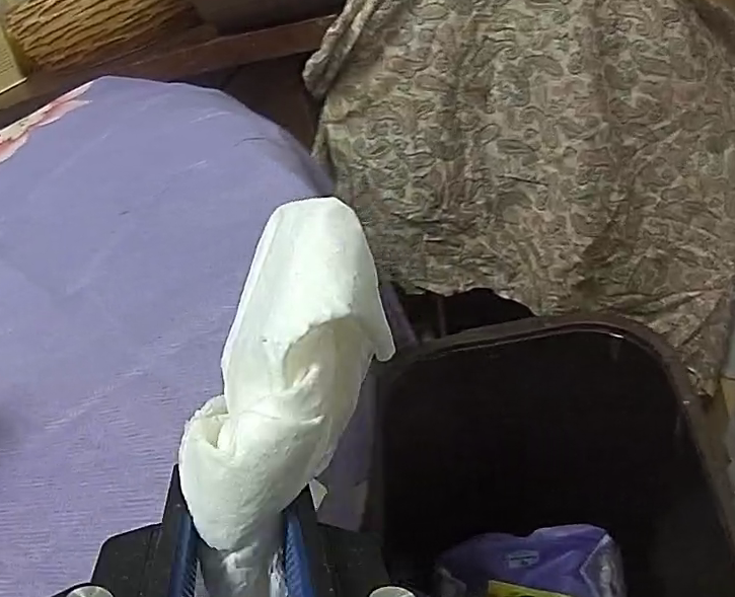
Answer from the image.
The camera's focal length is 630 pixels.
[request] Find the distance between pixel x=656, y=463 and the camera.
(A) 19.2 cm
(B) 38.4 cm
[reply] B
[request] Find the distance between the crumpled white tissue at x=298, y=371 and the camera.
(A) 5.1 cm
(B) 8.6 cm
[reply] B
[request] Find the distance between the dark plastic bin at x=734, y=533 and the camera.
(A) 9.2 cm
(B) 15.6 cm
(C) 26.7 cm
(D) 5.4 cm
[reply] C
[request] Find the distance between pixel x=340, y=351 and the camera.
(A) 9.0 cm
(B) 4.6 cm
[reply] A
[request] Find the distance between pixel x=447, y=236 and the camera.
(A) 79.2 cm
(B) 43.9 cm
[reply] A
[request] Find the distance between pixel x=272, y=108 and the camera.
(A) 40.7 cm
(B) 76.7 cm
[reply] B
